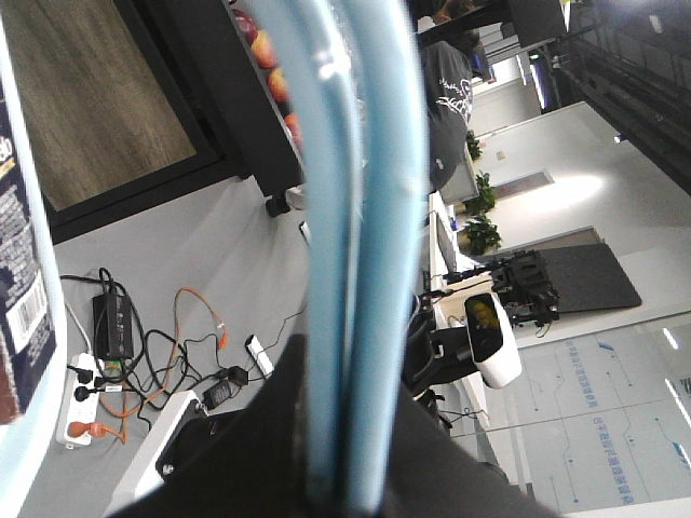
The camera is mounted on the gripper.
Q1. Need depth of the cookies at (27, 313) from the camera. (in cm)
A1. I'd say 25 cm.

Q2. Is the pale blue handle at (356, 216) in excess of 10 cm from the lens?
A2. no

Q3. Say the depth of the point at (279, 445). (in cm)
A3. The camera is 7 cm from the point at (279, 445).

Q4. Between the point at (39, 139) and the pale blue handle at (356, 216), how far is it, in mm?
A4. roughly 1331 mm

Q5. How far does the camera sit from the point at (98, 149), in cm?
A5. Somewhere near 120 cm.

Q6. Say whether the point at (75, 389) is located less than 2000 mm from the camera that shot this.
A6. yes

